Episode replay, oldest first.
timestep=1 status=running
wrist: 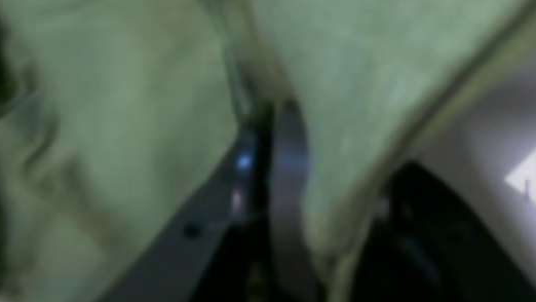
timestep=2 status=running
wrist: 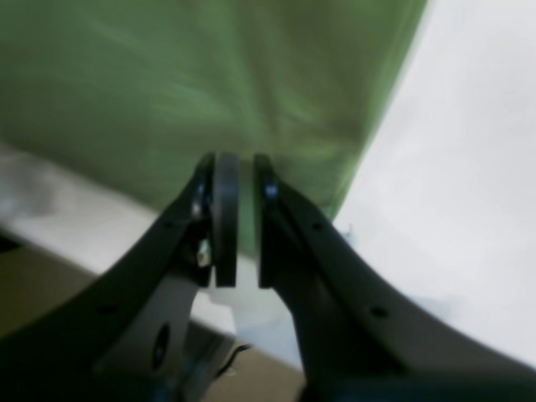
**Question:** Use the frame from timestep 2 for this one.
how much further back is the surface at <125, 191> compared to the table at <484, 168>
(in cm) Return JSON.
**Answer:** {"result_cm": 4.6}

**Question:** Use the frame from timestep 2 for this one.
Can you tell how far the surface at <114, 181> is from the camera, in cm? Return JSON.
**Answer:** {"result_cm": 17.8}

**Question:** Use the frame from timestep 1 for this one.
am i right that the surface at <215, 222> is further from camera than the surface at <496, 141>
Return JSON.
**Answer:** {"result": false}

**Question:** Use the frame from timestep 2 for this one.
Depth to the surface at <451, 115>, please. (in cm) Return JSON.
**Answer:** {"result_cm": 12.7}

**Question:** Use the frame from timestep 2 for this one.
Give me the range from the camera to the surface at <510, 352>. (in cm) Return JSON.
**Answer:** {"result_cm": 15.4}

